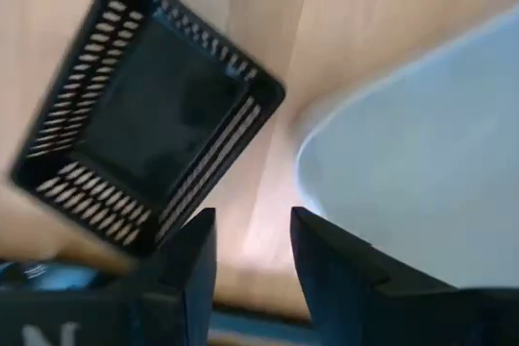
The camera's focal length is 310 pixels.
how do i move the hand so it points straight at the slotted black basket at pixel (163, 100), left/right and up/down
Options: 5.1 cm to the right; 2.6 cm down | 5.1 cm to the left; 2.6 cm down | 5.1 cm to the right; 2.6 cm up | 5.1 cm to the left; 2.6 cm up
5.1 cm to the left; 2.6 cm up
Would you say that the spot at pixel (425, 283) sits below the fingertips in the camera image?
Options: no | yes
yes
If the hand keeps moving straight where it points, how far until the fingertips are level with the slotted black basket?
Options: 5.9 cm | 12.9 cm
12.9 cm
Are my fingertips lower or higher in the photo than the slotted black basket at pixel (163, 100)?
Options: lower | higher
lower
